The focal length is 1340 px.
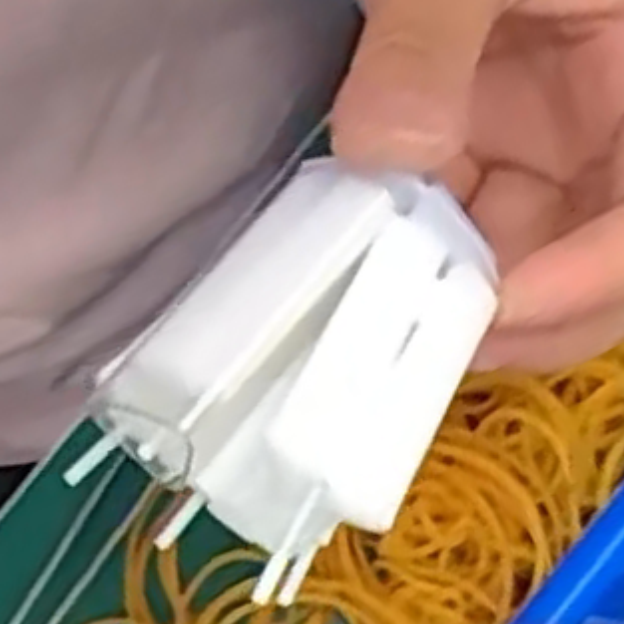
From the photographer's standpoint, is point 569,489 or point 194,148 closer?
point 569,489

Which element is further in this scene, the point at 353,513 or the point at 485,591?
the point at 485,591

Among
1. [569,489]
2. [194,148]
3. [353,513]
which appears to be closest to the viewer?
[353,513]

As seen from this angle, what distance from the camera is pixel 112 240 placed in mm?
385

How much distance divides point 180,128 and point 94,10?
0.07 metres

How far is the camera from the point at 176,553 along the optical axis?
1.036ft

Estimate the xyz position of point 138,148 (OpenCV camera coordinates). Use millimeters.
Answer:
(-47, -44, 369)

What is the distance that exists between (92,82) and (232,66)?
4.8cm

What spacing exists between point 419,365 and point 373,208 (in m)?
0.03

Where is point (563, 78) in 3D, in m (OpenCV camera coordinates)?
(0.048, -0.045, 0.256)

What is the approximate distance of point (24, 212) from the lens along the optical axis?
1.165 ft

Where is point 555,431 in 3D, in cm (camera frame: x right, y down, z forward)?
(5.3, 2.6, 28.8)

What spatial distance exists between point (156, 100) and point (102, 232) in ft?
0.14

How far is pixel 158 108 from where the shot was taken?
365mm

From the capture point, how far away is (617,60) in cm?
24.0

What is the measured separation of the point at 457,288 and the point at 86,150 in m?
0.17

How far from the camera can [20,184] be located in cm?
34.7

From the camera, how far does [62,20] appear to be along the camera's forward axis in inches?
12.11

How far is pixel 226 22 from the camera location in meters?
0.36

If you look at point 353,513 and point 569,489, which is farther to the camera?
point 569,489

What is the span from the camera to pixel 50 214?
36.1cm

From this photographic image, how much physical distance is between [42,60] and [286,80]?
9.6 cm

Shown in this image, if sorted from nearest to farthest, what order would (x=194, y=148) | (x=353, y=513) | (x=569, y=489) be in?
(x=353, y=513) < (x=569, y=489) < (x=194, y=148)
